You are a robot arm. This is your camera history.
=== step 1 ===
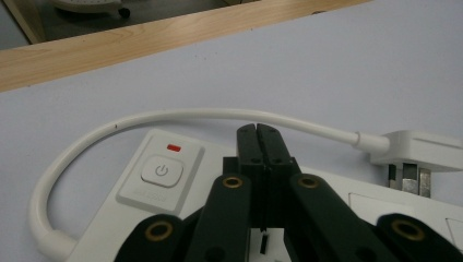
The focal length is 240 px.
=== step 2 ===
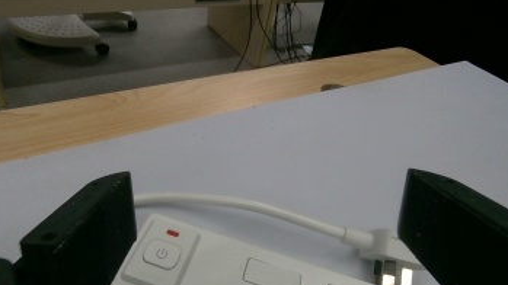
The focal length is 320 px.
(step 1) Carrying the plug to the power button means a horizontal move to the left in the frame.
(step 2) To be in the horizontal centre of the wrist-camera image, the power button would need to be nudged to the right.
